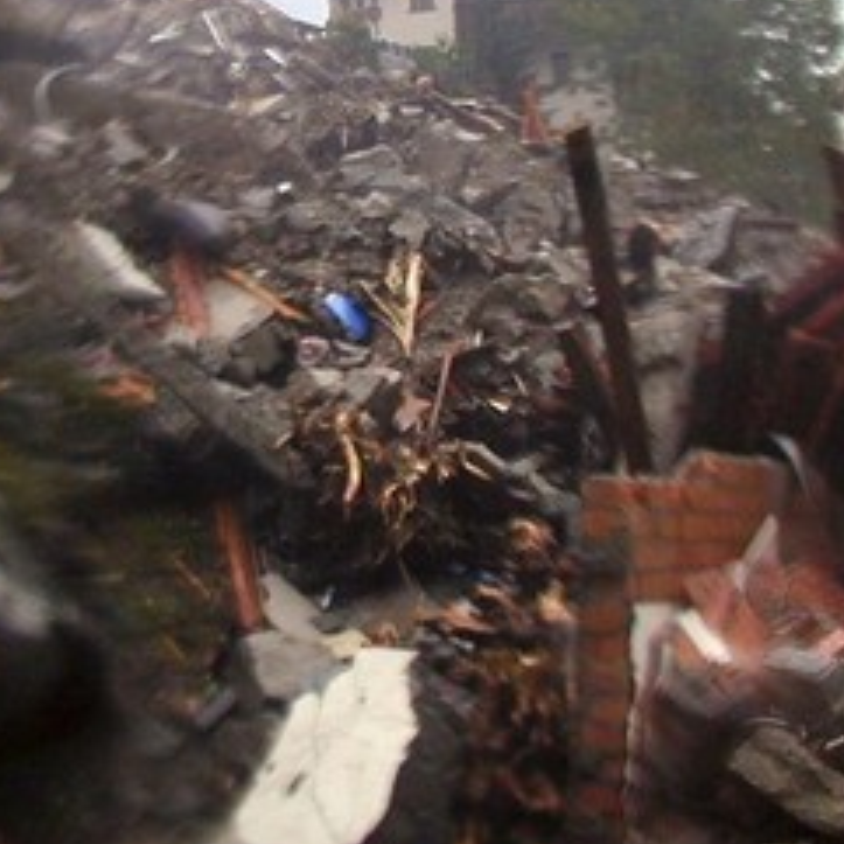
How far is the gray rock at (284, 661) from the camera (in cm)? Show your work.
Edge pixels: (240, 662), (341, 662)
True span ~ 21.2 cm
Span in the image = 341 - 240 = 101 px
Focal length ~ 1910 px
Depth = focal length * true span / span in the image = 1910 * 21.2 / 101 = 400.9 cm
